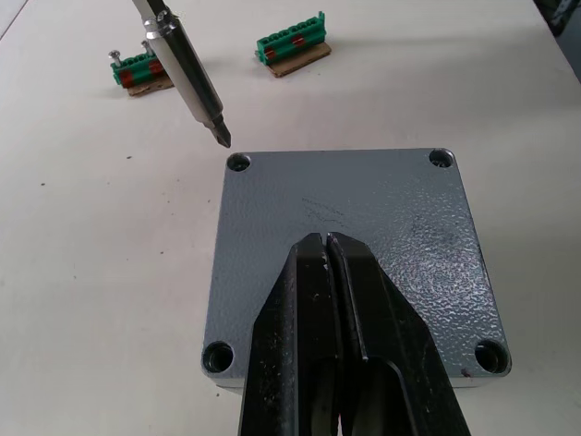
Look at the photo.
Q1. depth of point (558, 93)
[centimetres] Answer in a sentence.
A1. The distance between the lens and point (558, 93) is 21.6 centimeters.

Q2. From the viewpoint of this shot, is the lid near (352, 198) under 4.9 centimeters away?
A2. Nope.

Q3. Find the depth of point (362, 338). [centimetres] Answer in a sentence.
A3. The camera sees point (362, 338) at a depth of 6.1 centimeters.

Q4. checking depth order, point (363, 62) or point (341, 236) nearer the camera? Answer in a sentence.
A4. Of point (363, 62) and point (341, 236), nearest the camera position is point (341, 236).

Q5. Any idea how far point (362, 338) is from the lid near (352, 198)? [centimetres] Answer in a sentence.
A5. Between point (362, 338) and the lid near (352, 198), the distance is 5.9 centimeters.

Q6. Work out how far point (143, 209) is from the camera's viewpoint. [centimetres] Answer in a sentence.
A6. The photo places point (143, 209) at a depth of 18.5 centimeters.

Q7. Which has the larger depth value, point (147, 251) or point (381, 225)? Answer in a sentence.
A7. From the camera's viewpoint, the farther of point (147, 251) and point (381, 225) is point (147, 251).

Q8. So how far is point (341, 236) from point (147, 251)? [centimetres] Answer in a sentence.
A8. distance from point (341, 236) to point (147, 251) is roughly 11.0 centimeters

